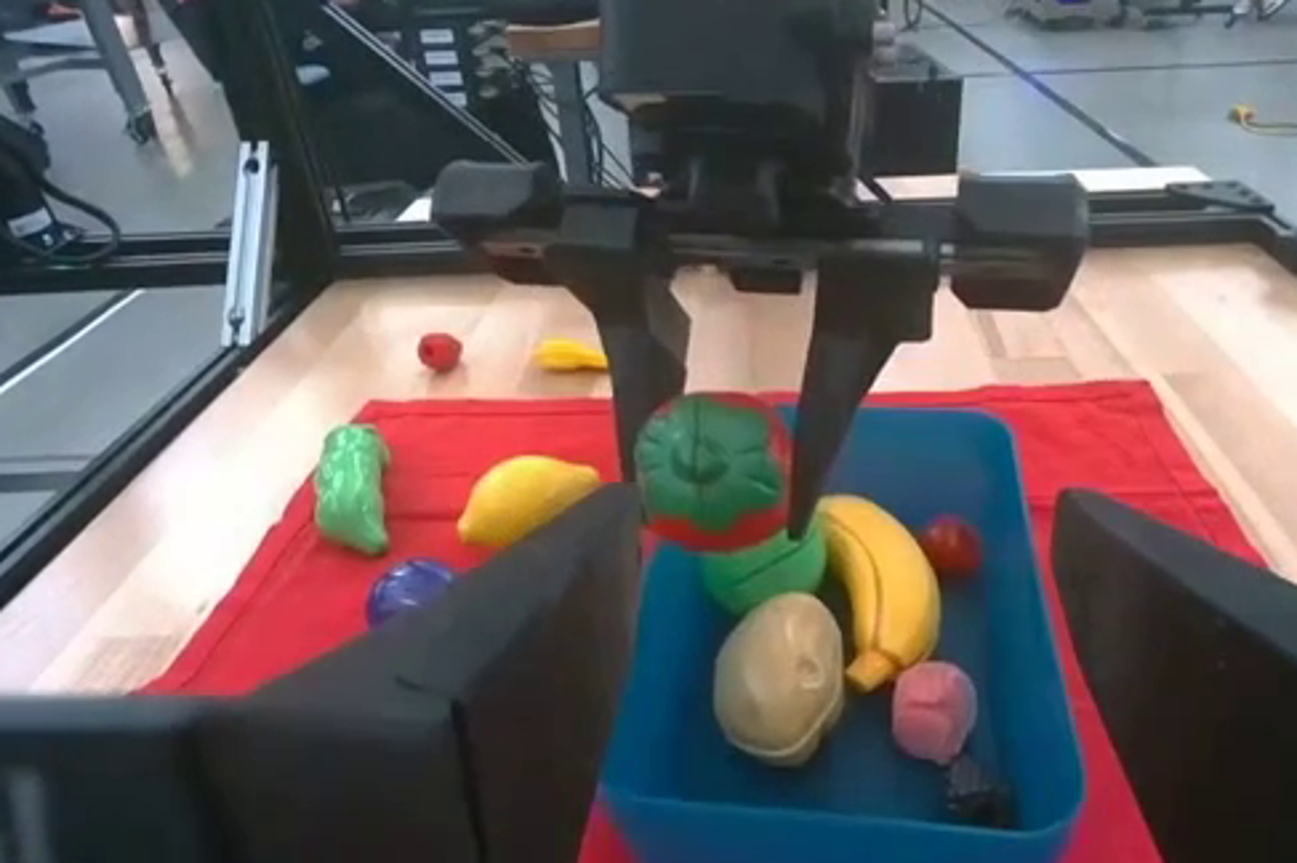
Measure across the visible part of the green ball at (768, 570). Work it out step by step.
True size ≈ 4.7 cm
Edges: (706, 591), (825, 551)
Apparent size = √((825 − 706)² + (591 − 551)²) = 126 px
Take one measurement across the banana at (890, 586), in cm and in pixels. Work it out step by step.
True size ≈ 3.3 cm
Edges: (850, 593), (936, 579)
Apparent size = √((936 − 850)² + (593 − 579)²) = 87 px
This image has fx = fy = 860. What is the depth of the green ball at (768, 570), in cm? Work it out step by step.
Distance = focal length × true size ÷ apparent size = 860 × 4.7 ÷ 126 = 32.1 cm
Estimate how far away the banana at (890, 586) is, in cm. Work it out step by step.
Distance = focal length × true size ÷ apparent size = 860 × 3.3 ÷ 87 = 32.6 cm
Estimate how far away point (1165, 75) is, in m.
4.436
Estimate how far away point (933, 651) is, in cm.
31.3
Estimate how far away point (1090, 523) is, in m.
0.096
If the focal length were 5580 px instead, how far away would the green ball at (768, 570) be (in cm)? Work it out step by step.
Distance = focal length × true size ÷ apparent size = 5580 × 4.7 ÷ 126 = 208.1 cm
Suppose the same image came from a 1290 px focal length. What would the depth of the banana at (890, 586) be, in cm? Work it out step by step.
Distance = focal length × true size ÷ apparent size = 1290 × 3.3 ÷ 87 = 48.9 cm
